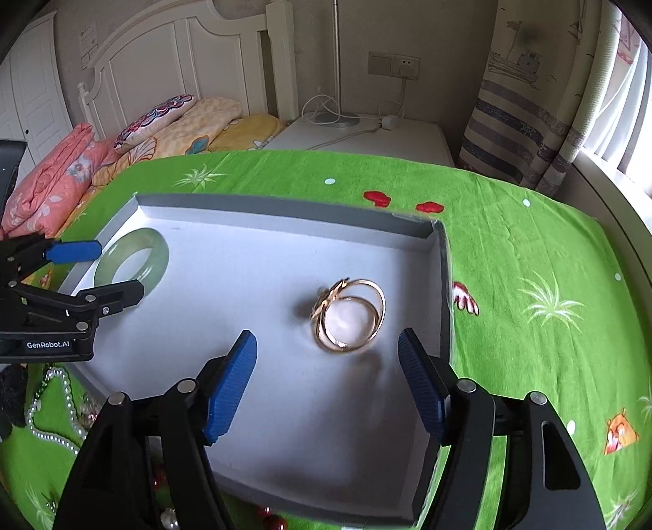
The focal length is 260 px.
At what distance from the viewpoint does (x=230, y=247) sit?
0.192 metres

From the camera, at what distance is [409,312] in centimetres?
14.8

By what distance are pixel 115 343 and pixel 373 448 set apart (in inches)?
7.25

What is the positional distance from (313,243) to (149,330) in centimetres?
13.5

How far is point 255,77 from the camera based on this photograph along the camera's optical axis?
30.23 inches

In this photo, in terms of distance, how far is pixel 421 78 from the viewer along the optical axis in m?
0.672

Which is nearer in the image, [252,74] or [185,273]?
[185,273]

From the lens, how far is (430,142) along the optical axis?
660 mm

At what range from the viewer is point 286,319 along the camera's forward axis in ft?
0.494

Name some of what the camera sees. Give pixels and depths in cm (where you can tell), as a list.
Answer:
- green patterned cloth (538,287): 15.4 cm
- gold double-ring bracelet (349,314)
- white pearl necklace (54,409)
- bangle (132,262)
- box (442,262): 13.9 cm

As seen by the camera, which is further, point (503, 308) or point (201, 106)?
point (201, 106)

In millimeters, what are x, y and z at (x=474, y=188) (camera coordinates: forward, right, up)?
(235, 156, 81)

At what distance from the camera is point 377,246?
0.183 metres

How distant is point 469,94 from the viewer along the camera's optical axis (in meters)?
0.655

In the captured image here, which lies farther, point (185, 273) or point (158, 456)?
point (185, 273)

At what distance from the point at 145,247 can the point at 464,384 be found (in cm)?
25.3

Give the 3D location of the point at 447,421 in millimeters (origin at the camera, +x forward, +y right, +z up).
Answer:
(62, 37, -47)

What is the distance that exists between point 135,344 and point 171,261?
0.246 ft
